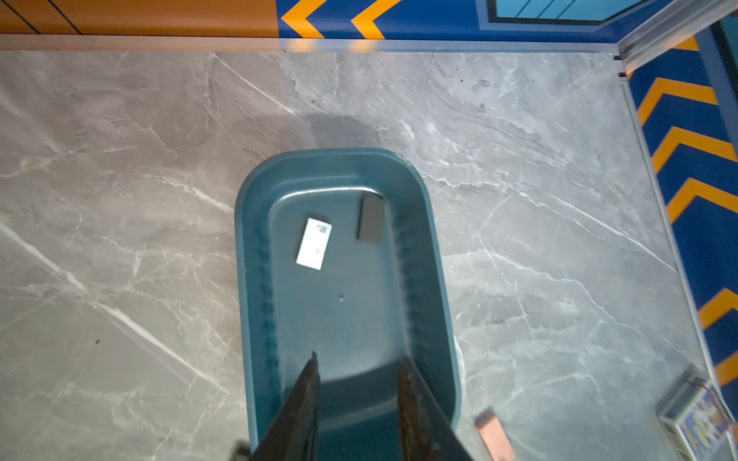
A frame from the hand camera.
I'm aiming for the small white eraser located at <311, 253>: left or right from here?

left

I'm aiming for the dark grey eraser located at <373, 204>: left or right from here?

right

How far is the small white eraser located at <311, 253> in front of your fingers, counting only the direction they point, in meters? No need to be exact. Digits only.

0.15

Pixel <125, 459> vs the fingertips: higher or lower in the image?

lower

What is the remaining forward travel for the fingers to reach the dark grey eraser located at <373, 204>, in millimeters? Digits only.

194

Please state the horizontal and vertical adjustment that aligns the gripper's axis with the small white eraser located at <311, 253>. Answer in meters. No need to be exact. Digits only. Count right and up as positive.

[-0.05, -0.05]

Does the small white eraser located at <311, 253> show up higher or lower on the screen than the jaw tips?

higher

